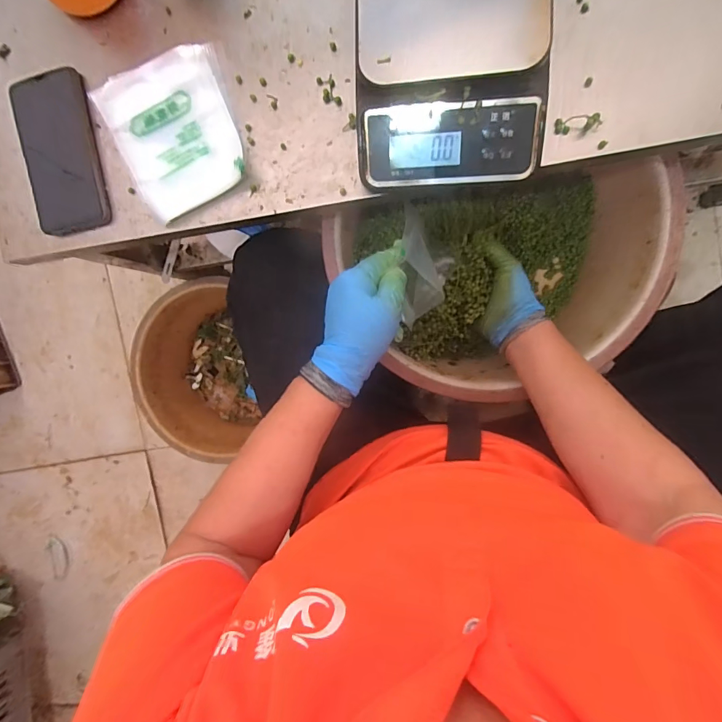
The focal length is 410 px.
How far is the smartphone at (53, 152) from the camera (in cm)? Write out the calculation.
Edge pixels: (41, 73), (78, 233)
Real size across the line of sight ≈ 16.6 cm
Size in pixels = √((78 − 41)² + (233 − 73)²) = 164 px
Depth = focal length × real size ÷ size in pixels = 410 × 16.6 ÷ 164 = 41.5 cm
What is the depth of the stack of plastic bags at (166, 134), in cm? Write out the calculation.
Edge pixels: (144, 63), (213, 200)
Real size across the line of sight ≈ 14.8 cm
Size in pixels = √((213 − 144)² + (200 − 63)²) = 153 px
Depth = focal length × real size ÷ size in pixels = 410 × 14.8 ÷ 153 = 39.7 cm
